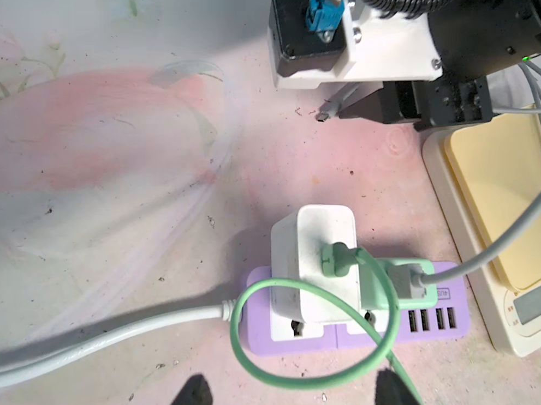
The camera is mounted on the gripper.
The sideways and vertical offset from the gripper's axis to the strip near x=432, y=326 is 9.5 centimeters right and 11.2 centimeters down.
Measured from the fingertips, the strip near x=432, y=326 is 18.6 centimeters away.
